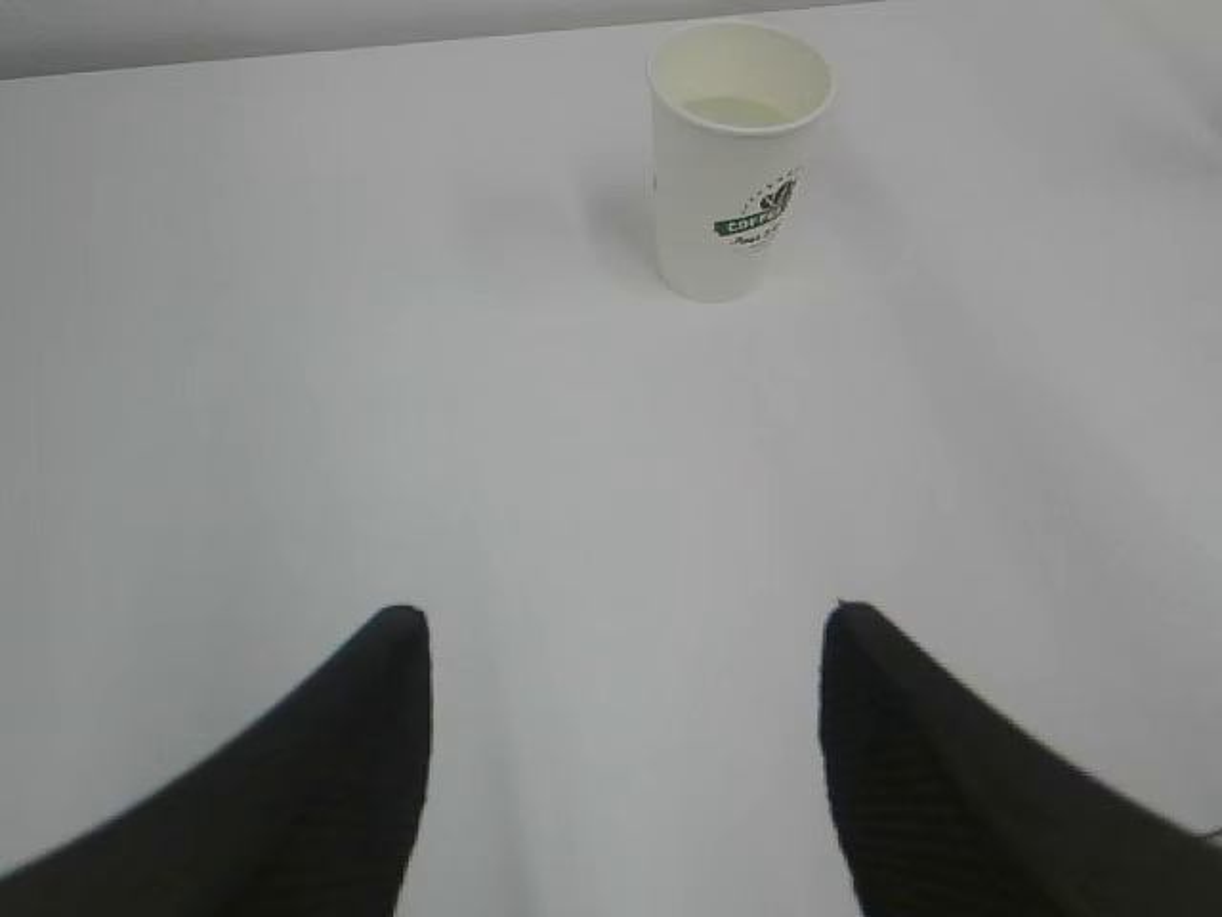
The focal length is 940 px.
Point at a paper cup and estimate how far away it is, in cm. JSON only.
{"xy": [739, 86], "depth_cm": 45.9}
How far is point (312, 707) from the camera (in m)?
0.092
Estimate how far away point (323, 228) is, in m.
0.519
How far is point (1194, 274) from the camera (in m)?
0.513
